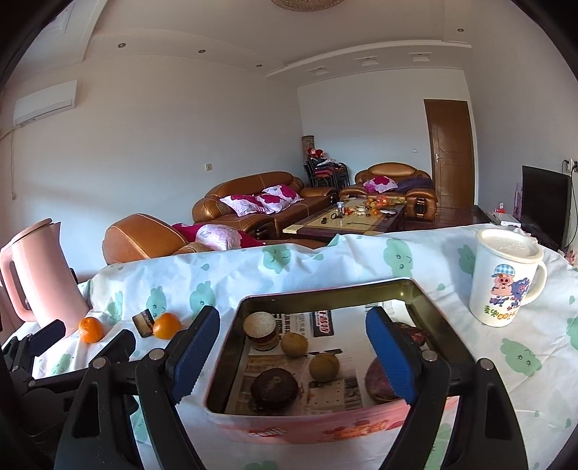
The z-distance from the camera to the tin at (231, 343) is 0.19 m.
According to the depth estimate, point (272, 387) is 0.15 m from the camera.
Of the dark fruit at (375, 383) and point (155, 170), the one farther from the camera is point (155, 170).
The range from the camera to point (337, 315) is 0.25 m.
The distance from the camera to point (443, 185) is 3.33 m.
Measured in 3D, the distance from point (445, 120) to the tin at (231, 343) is 4.61 m.
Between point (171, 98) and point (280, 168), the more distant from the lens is point (280, 168).
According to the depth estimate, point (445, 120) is 2.82 m from the camera.
